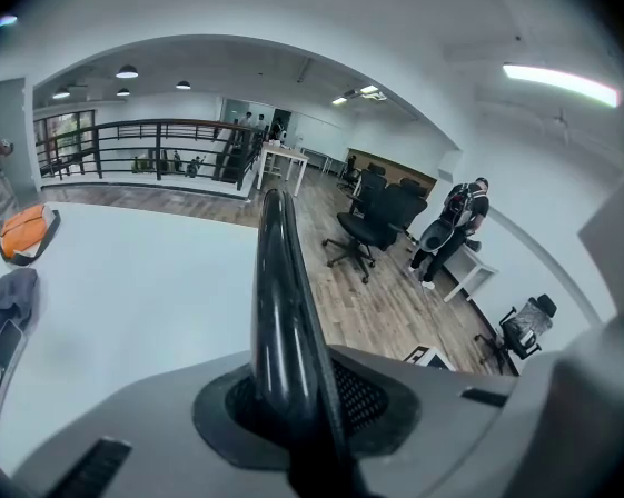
What's the additional depth of the surface at (279, 149) compared with the surface at (428, 315)? Don't use digits.
one hundred thirty-five centimetres
Is the camera closer to the surface at (339, 282) than to the surface at (166, 230)?
nope
Farther one, the surface at (385, 344) or the surface at (196, 268)?
the surface at (385, 344)
distance camera the surface at (404, 339)
Don't use digits.
one hundred twenty-five centimetres
Any idea how far the surface at (339, 282) is from the surface at (279, 149)? Don't use digits.
two hundred eighty centimetres
What's the as-the-crow-flies distance from the surface at (196, 268) to the surface at (166, 230)? Don't use digits.
sixteen centimetres
Please give distance of the surface at (385, 344) from the surface at (404, 339). Don't use digits.
twenty-four centimetres
